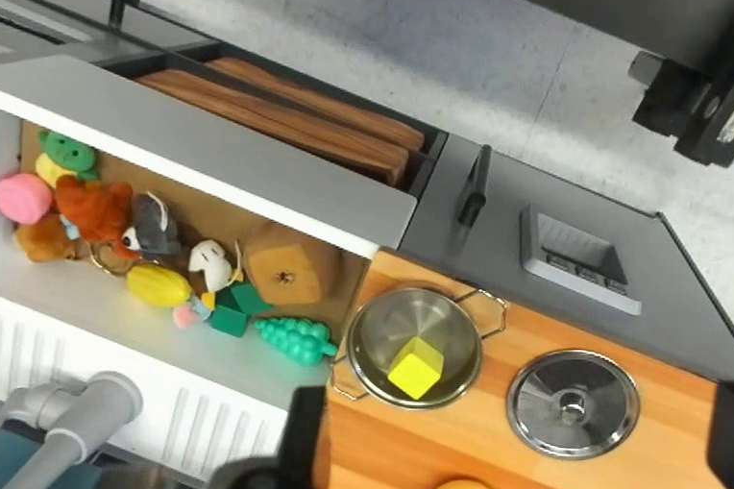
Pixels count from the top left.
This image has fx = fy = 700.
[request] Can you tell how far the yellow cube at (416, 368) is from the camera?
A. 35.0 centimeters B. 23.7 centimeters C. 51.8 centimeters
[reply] C.
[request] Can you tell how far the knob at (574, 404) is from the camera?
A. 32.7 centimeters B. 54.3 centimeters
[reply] B.
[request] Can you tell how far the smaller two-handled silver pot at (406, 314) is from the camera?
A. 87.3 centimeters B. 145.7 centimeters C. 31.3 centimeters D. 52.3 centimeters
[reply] D.
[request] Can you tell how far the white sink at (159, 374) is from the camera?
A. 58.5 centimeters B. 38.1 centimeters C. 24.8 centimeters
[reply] A.
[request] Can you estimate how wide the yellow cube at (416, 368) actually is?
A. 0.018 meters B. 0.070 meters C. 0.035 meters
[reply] C.
